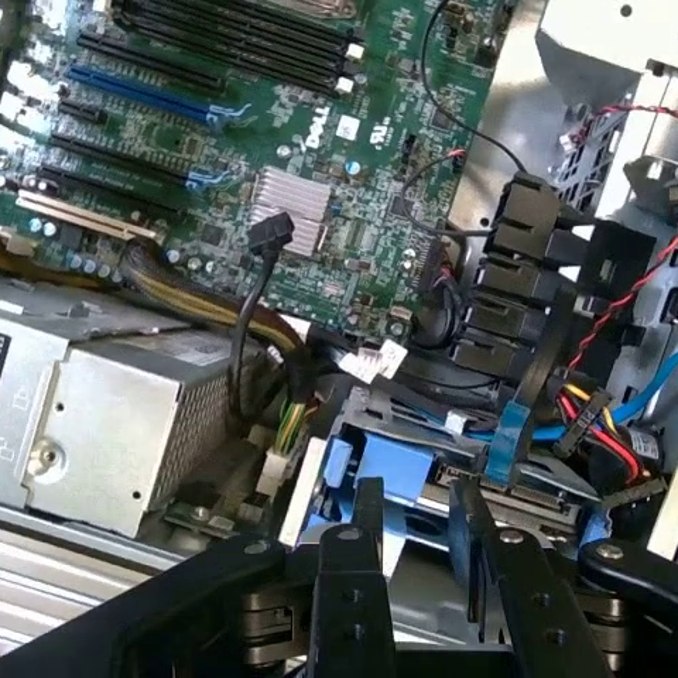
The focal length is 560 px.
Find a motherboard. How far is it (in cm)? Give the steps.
Pixel: (173, 123)
Endpoints: (9, 83), (456, 182)
Size in the image = √((456 - 9)² + (182 - 83)²) = 458 px
Real size ≈ 28.4 cm
Distance = focal length × real size / size in the image = 560 × 28.4 / 458 = 34.7 cm
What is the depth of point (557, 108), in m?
0.354
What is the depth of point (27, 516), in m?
0.204
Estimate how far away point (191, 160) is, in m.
0.345
